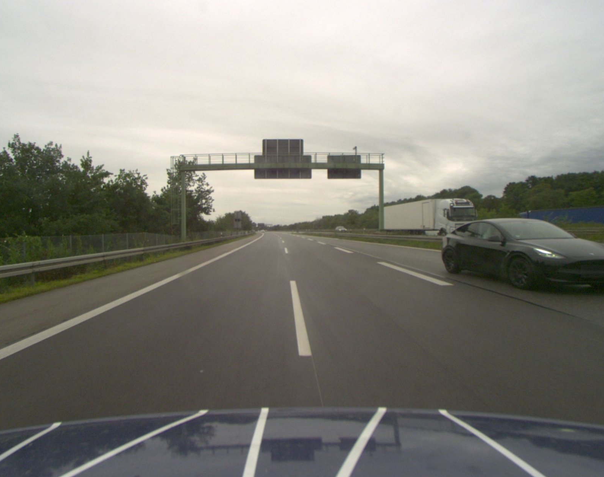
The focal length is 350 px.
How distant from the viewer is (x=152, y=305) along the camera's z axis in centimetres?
761

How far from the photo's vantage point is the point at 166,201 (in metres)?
34.7

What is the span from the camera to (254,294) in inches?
343

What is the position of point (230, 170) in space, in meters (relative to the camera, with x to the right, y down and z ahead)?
(-6.86, -6.46, 32.24)

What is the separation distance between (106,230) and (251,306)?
69.4 feet

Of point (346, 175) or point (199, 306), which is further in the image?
point (346, 175)

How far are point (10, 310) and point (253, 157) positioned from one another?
87.0 feet

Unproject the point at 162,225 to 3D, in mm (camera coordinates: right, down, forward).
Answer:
(-13452, -1295, 31932)

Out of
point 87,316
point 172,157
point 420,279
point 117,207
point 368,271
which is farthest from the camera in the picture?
point 172,157

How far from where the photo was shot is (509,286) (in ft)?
31.0

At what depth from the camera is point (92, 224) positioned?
22.1m

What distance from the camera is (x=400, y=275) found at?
1145 centimetres

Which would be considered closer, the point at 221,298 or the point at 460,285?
the point at 221,298

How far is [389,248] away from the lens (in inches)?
914

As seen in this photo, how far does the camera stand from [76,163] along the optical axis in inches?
1018

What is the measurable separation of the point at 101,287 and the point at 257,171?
22.2 meters

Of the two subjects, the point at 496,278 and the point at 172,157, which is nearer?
the point at 496,278

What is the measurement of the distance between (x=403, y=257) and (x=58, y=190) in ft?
74.6

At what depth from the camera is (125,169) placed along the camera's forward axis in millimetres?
34554

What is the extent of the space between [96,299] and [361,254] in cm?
1452

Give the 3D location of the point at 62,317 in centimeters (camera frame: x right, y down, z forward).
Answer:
(-491, 162, 662)

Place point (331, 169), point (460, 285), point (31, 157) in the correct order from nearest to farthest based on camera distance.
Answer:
point (460, 285) < point (31, 157) < point (331, 169)

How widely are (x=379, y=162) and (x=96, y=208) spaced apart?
83.6 feet
